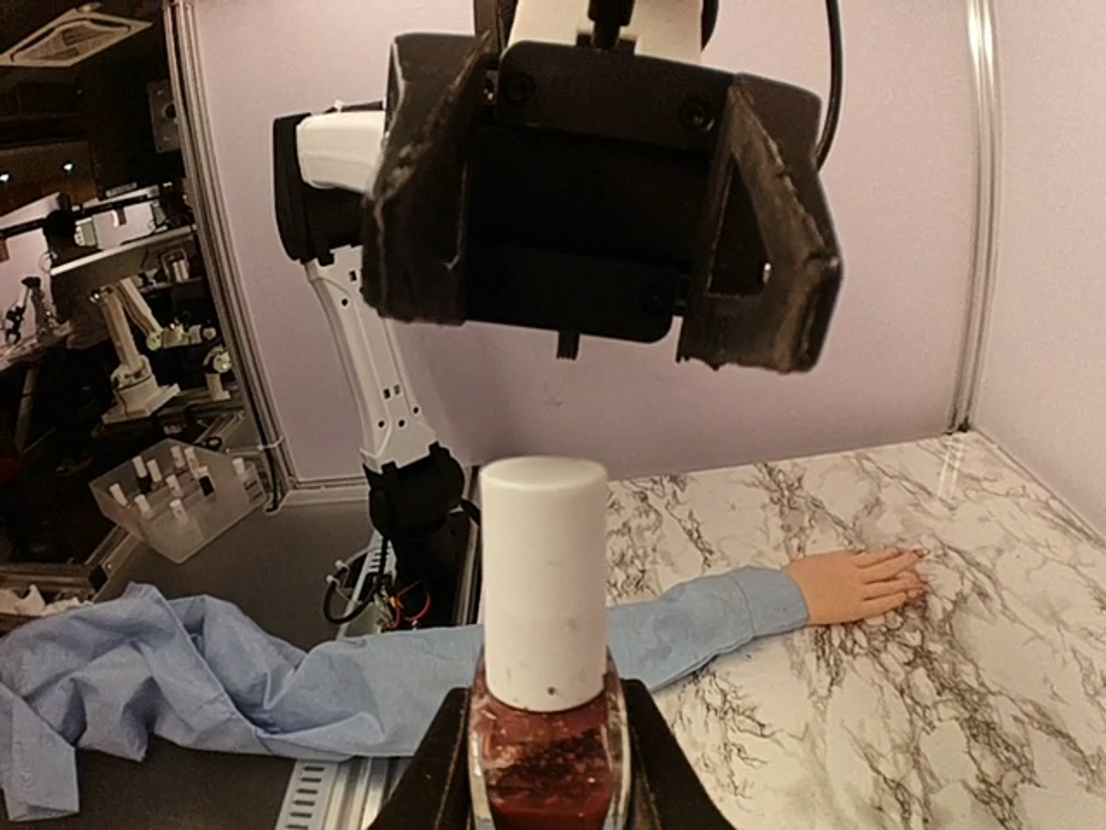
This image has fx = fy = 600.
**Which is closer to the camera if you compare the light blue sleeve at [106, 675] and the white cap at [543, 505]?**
the white cap

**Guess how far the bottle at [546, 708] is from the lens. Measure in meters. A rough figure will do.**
0.07 meters

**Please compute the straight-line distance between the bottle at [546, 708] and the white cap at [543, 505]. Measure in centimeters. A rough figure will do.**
3 centimeters

